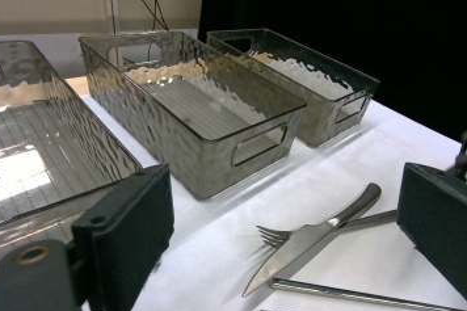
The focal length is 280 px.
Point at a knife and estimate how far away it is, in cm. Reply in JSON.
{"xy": [311, 232], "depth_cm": 26.4}
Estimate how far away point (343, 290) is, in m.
0.24
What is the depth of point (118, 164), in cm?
22.6
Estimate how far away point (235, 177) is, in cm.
30.3
